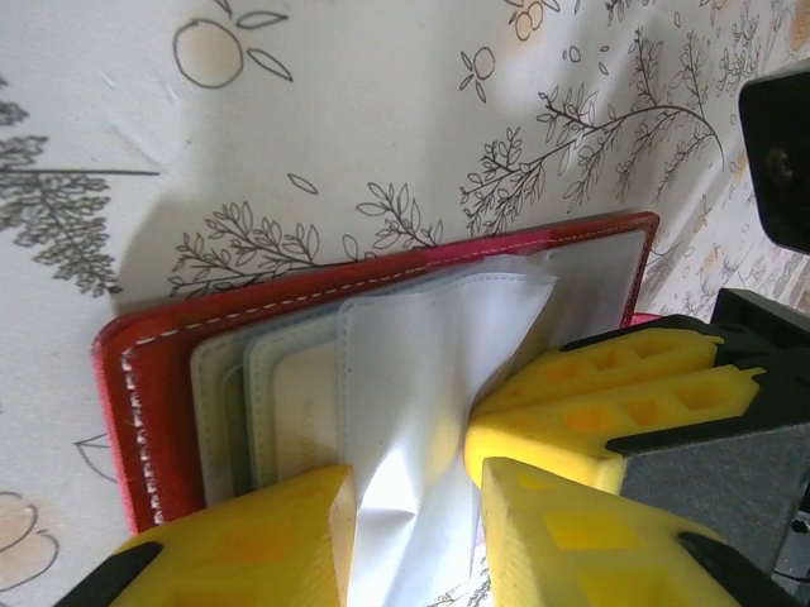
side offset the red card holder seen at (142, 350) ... 3.7 cm to the left
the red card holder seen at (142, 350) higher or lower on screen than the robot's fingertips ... higher
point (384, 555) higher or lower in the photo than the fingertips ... lower
